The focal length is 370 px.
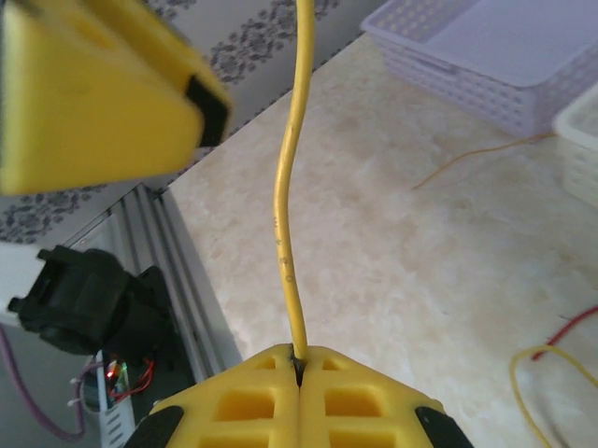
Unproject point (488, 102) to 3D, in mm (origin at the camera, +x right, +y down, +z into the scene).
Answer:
(186, -124, 358)

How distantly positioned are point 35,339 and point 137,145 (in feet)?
1.942

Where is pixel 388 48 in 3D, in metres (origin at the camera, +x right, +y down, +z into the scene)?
(0.108, -0.219, 0.444)

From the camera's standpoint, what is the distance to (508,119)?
0.352 m

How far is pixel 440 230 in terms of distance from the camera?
34.6cm

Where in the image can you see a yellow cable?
(282, 234)

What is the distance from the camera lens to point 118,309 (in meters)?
0.355

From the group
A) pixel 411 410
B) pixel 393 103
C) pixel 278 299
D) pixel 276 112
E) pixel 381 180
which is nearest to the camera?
pixel 411 410

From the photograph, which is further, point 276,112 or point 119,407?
point 276,112

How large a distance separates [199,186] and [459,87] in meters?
0.376

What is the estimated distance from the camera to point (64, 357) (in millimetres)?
481

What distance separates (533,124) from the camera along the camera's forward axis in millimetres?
331

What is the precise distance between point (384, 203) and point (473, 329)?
0.513 ft

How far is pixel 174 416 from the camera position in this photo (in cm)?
6.1

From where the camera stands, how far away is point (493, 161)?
1.185 ft

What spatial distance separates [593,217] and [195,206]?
18.01 inches

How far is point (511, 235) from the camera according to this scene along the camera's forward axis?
31.4 cm

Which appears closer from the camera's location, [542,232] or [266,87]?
[542,232]
